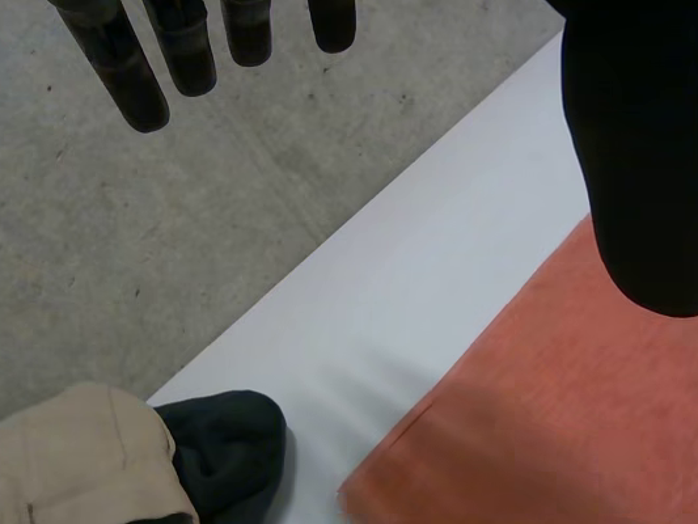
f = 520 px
Query: Which is farther from the spot the photo was taken from, pixel [536, 89] or the dark garment @ [223, 452]?
Result: Pixel [536, 89].
Query: Depth estimate for the towel @ [609, 452], please. Round it.
Result: 8 inches.
Query: depth of pixel [85, 452]
Round it.
Result: 10 inches.
Query: is pixel [407, 112] further away than 45 inches from cam
Answer yes or no.
Result: No.
Query: Ranking pixel [550, 152] and pixel [67, 218] by distance from the camera, which comes out farther?
Result: Pixel [67, 218].
Query: depth from camera for pixel [50, 231]
Round it.
Result: 21 inches.
